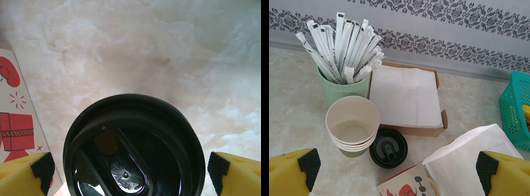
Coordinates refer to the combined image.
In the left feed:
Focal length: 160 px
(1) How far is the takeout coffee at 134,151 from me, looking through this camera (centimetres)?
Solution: 8.5
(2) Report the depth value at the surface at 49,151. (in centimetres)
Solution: 23.5
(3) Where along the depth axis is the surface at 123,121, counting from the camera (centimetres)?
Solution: 7.9
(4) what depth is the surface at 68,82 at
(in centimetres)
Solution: 22.0
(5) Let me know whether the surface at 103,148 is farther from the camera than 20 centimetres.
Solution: no
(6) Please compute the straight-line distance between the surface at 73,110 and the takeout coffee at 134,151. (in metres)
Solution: 0.160
